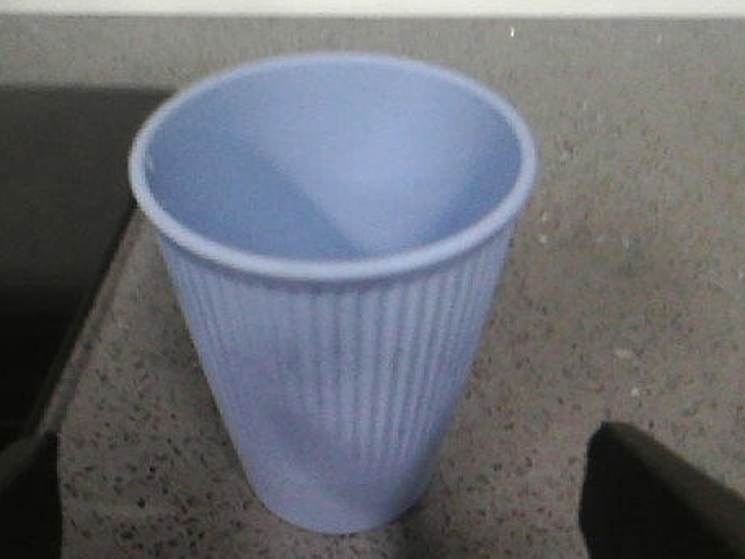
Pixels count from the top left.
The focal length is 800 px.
narrower than 5 centimetres, the light blue ribbed paper cup? True or false? Answer: False
From where this photo was taken, how far away is the light blue ribbed paper cup? Answer: About 21.6 centimetres
